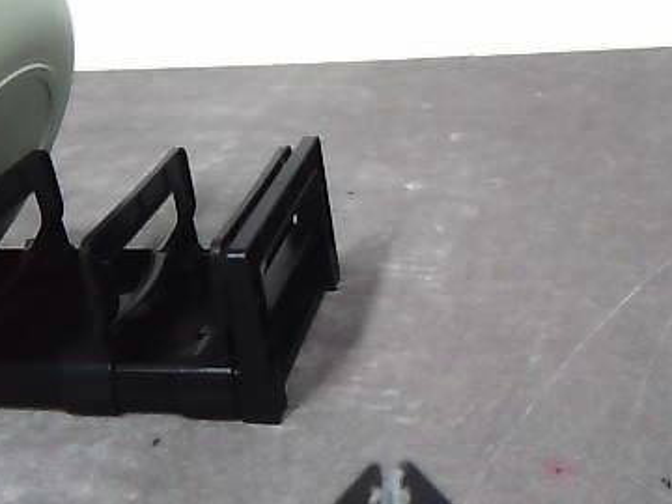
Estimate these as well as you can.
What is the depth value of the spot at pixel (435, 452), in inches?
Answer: About 12.3 inches from the camera.
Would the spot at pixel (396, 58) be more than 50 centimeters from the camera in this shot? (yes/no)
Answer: Yes
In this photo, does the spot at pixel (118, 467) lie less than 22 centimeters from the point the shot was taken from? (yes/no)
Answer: No
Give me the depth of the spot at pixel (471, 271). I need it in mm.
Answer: About 429 millimeters from the camera.
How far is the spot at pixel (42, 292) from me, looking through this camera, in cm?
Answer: About 42.5 centimeters from the camera.
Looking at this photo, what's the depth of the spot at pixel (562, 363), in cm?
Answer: That's 35.0 centimeters.
